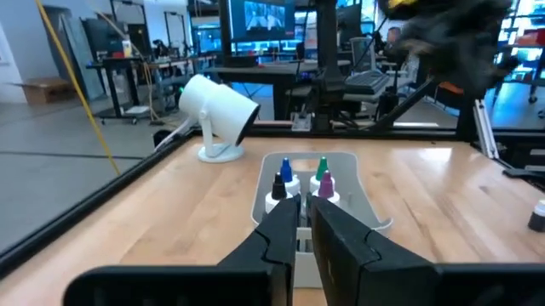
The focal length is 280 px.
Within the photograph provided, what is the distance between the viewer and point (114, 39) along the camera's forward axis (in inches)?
140.80

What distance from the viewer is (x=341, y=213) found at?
87mm

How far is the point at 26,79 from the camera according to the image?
15.106 feet

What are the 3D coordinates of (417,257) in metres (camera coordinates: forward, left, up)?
(0.060, -0.031, -0.022)

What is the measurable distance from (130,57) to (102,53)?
0.34m

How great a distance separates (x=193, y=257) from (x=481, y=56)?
46.1 centimetres

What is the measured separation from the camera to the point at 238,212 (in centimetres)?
43.9

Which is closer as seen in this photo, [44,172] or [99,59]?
[44,172]

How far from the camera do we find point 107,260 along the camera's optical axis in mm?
341

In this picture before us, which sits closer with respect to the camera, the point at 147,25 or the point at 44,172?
the point at 44,172

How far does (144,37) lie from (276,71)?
359.9 cm

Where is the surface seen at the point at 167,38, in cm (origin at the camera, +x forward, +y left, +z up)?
(434.4, 170.3, 186.1)

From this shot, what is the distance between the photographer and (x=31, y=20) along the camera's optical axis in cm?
453.1

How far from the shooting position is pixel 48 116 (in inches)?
170.07

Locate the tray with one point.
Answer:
(305, 175)

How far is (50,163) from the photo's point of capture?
2.66 m

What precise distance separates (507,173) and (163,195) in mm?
662
